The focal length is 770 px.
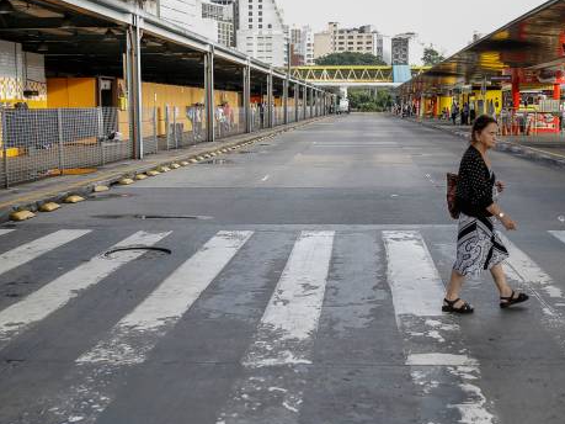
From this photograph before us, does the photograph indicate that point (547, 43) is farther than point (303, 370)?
Yes

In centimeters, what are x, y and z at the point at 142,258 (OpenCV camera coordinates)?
(-172, 57, 968)

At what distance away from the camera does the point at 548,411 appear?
4.70 m

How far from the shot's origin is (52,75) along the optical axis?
135 ft

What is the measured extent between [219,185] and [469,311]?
38.3 feet

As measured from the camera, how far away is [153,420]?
477 cm

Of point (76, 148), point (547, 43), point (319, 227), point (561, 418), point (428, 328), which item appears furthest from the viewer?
point (547, 43)

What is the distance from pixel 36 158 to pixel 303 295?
1256 centimetres

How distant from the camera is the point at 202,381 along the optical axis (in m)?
5.40

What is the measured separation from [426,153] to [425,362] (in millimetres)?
24398

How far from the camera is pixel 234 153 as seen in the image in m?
29.8

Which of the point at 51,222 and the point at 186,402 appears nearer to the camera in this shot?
the point at 186,402

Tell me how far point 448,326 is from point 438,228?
516cm

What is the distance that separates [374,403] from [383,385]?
0.33 m

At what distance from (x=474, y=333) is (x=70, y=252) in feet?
19.1

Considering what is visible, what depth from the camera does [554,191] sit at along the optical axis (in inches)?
638

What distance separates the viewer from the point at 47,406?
5.07 m

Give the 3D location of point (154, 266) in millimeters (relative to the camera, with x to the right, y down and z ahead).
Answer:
(-1491, 643, 9186)

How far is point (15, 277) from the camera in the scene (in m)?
8.76

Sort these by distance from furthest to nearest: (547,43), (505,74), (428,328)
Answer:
(505,74), (547,43), (428,328)

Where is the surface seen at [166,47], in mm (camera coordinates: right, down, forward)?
(-4950, -7100, 33576)

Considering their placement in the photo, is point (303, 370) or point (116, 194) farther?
point (116, 194)

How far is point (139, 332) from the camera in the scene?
6604mm
